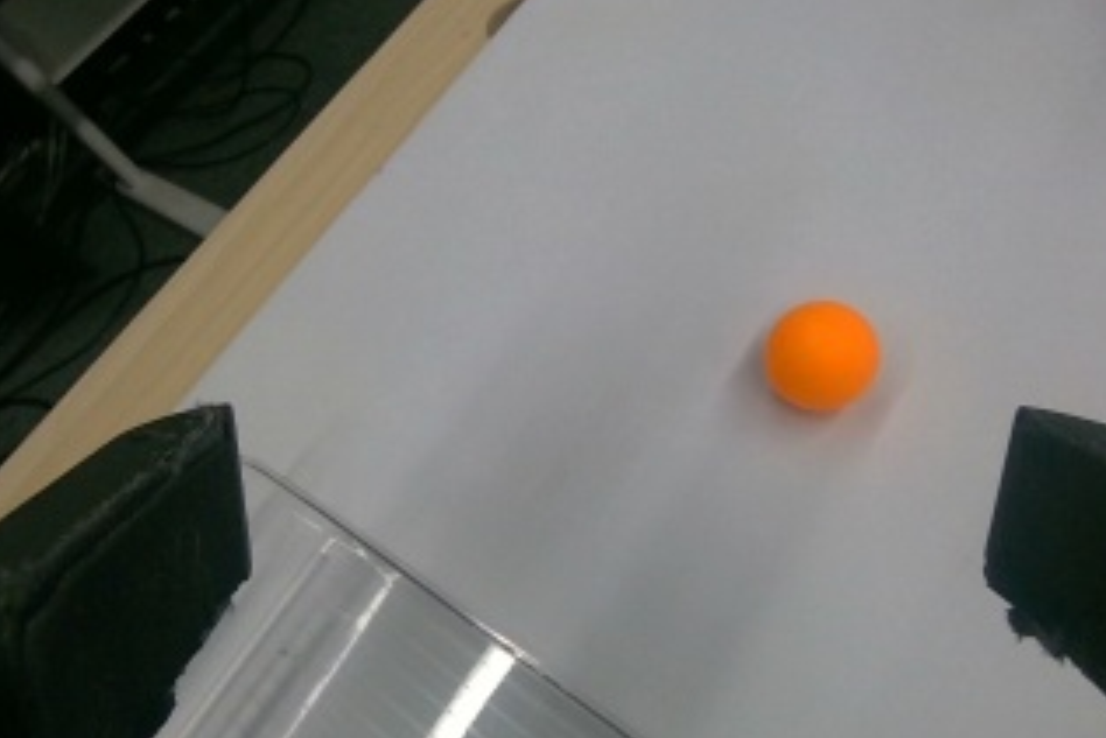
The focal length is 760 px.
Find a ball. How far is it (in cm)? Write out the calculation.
Position in the image: (827, 355)
Opposite edges: (764, 356), (880, 356)
Size in pixels = 880 - 764 = 116 px
Physical size ≈ 4.0 cm
Distance = focal length × physical size / size in pixels = 760 × 4.0 / 116 = 26.2 cm
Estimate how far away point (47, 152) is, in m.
1.795
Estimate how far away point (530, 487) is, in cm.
31.2
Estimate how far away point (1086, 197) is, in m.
0.307
